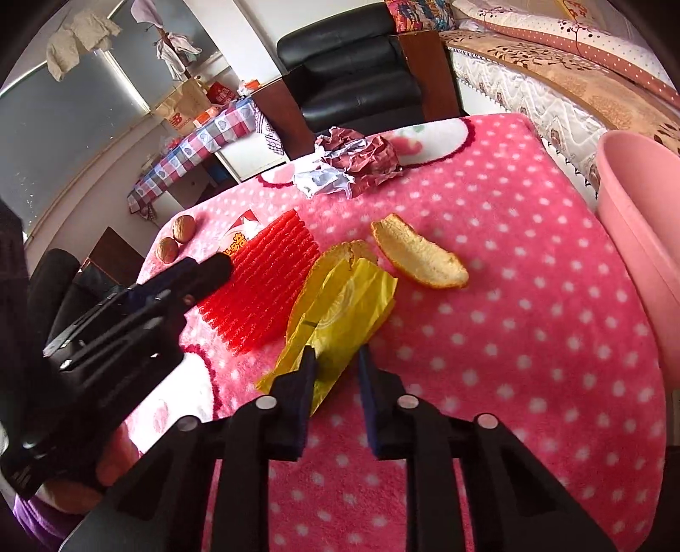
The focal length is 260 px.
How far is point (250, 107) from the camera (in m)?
1.013
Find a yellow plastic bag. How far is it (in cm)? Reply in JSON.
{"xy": [344, 310], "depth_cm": 12.5}
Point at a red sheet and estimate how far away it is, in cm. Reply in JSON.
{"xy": [263, 288], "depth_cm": 15.5}
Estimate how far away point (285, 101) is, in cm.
97.8
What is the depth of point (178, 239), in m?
0.297
